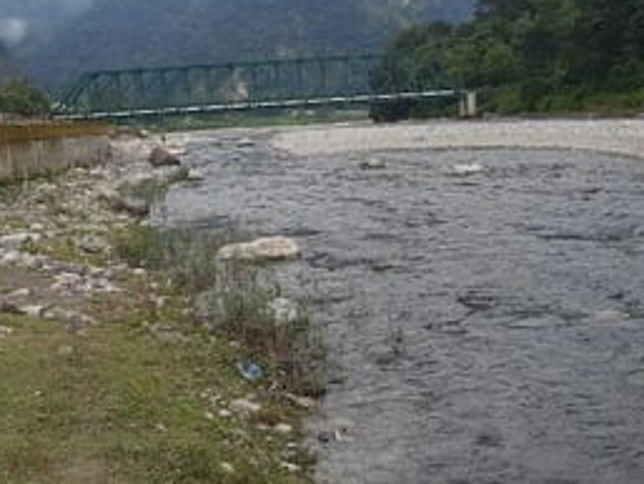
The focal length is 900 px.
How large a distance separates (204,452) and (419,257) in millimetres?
9709

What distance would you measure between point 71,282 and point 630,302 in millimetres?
7233

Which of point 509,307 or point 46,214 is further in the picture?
point 46,214

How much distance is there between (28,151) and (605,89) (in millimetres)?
55805

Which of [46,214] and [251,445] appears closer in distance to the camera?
[251,445]

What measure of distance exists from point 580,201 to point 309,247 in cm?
776

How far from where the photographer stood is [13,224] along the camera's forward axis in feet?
57.5

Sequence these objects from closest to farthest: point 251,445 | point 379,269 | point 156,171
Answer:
point 251,445 < point 379,269 < point 156,171

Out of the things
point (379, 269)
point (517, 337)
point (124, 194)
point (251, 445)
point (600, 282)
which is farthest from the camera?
point (124, 194)

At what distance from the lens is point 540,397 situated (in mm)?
8191

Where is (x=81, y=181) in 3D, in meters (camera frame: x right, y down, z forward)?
(-8.16, -2.07, 31.56)

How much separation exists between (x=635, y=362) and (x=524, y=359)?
113 cm

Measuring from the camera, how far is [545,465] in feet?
22.1

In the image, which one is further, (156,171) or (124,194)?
(156,171)

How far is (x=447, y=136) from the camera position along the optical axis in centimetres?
5837

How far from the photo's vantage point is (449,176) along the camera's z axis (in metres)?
31.4

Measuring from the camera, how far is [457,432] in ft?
24.7

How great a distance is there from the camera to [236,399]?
317 inches

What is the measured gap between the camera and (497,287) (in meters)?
12.8

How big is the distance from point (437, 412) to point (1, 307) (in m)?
5.09

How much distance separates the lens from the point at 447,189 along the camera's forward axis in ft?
89.0

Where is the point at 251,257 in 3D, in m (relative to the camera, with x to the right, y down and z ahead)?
(-1.19, 0.26, 15.82)

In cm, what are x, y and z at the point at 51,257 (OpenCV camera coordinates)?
(-403, 22, 1389)
